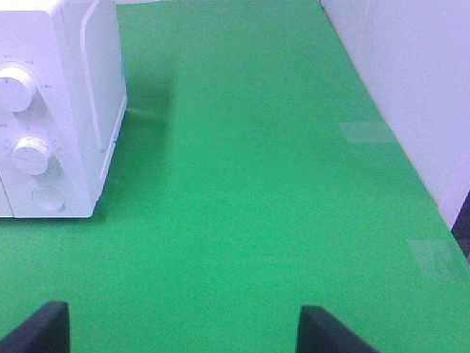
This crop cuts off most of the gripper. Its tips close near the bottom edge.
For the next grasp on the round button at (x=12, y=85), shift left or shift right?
left
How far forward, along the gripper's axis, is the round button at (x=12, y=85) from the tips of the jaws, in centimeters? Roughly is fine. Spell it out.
thirty-five centimetres
